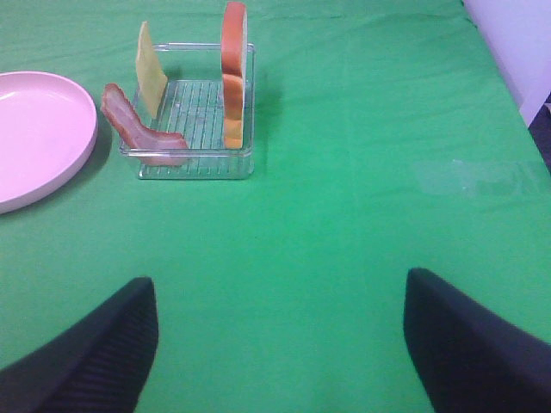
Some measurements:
depth to the spot at column 71, row 380:
72 millimetres
the spot at column 311, row 82 range from camera:
571 millimetres
camera range to the spot at column 495, row 254:
408 millimetres
distance from camera to the spot at column 519, row 360:
74 millimetres
